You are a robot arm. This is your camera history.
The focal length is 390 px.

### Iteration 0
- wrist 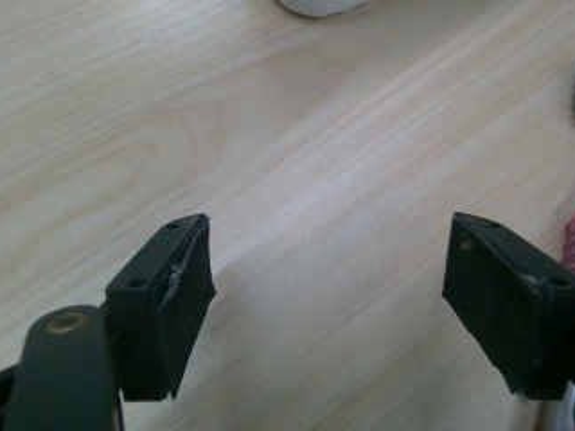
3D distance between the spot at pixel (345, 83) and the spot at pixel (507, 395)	12.4 cm
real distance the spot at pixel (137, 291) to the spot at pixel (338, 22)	14.5 cm
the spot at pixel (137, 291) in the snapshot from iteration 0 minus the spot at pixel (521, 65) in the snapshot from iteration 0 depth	-9.7 cm
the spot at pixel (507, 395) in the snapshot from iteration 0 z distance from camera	12.2 cm

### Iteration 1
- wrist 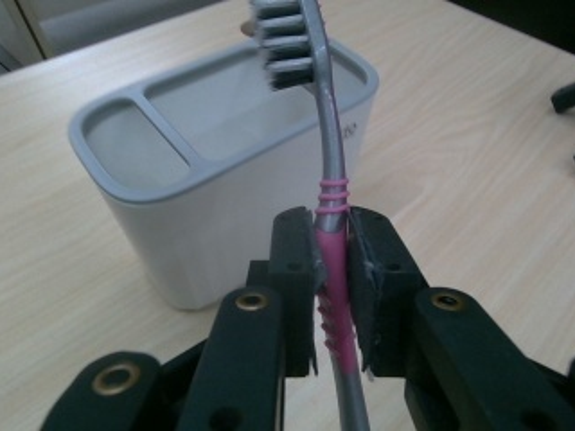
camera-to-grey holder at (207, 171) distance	15.8 cm
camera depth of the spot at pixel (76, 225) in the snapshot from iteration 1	27.8 cm
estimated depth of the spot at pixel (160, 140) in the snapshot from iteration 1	20.3 cm

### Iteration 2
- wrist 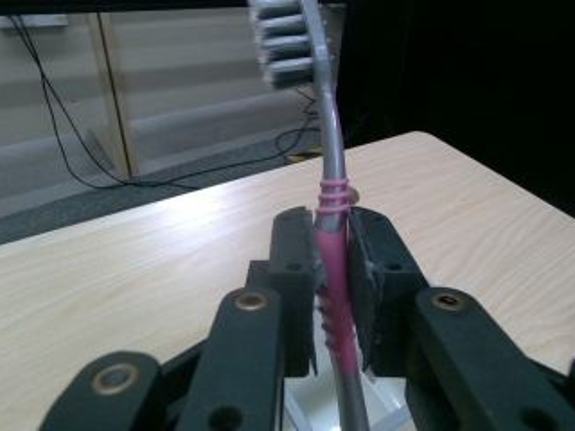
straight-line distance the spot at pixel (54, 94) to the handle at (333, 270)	137.1 cm
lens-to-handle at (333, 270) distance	9.7 cm
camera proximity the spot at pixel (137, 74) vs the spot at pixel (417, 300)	the spot at pixel (417, 300)

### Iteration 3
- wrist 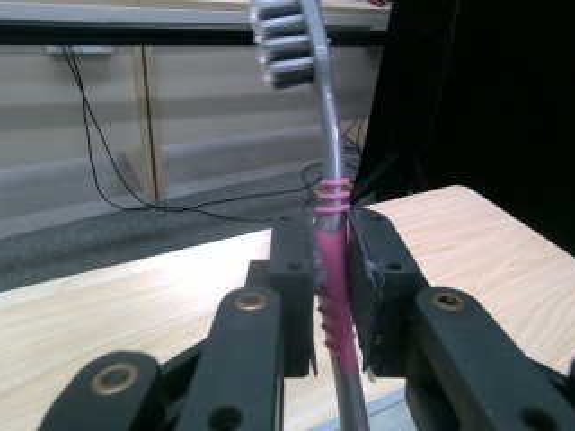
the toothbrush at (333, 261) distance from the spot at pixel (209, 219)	144.3 cm
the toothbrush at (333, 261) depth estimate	9.6 cm
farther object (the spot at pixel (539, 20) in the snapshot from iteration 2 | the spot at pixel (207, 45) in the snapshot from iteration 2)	the spot at pixel (207, 45) in the snapshot from iteration 2
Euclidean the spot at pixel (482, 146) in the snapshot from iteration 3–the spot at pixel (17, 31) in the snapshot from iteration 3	128.5 cm
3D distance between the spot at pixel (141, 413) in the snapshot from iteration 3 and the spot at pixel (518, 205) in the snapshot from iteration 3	137.6 cm
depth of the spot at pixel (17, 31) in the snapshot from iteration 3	70.7 cm
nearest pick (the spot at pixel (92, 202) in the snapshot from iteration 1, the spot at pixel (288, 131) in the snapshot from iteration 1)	the spot at pixel (288, 131) in the snapshot from iteration 1
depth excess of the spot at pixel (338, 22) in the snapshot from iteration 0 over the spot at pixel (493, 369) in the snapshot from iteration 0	4.2 cm
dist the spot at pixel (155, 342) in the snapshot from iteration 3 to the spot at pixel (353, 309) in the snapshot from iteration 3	28.9 cm
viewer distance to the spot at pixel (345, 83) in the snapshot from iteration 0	15.6 cm
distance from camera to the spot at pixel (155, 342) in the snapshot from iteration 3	33.6 cm
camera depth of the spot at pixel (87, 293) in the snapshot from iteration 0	12.6 cm
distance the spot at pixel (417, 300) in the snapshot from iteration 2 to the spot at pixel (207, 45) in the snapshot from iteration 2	151.9 cm
